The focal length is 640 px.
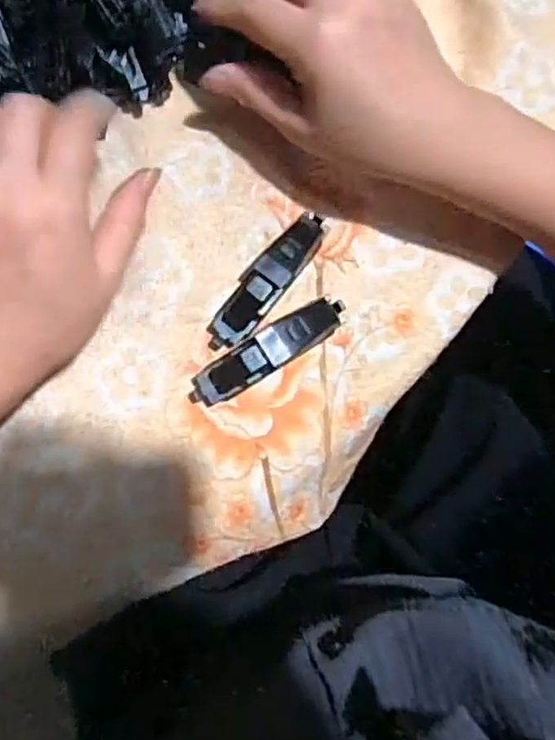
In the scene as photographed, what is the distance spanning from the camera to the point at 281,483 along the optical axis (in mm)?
314

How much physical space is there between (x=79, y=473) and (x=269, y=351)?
105 millimetres

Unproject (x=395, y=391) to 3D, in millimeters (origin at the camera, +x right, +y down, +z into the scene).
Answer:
(56, 8, 324)

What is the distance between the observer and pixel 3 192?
0.228m

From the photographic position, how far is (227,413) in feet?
1.024

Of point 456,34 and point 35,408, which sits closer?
point 35,408

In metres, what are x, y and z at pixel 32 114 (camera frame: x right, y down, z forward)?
(-0.099, -0.102, 0.233)

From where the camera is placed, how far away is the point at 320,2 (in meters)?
0.239

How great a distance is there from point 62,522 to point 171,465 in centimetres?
5.4

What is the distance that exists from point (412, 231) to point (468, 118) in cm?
7.2

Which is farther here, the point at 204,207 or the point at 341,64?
the point at 204,207

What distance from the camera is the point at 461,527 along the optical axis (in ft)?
1.534

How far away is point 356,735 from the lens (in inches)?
11.71

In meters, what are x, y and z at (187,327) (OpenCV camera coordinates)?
(-0.045, -0.022, 0.314)

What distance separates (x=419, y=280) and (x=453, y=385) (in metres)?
0.152

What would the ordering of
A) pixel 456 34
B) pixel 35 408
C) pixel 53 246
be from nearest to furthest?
pixel 53 246 → pixel 35 408 → pixel 456 34

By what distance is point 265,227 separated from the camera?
12.68 inches

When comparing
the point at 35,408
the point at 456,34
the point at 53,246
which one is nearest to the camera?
the point at 53,246

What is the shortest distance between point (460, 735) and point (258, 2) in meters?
0.280

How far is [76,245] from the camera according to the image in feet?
0.795

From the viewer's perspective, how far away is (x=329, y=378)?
32.0 cm

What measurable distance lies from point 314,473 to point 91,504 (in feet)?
0.343
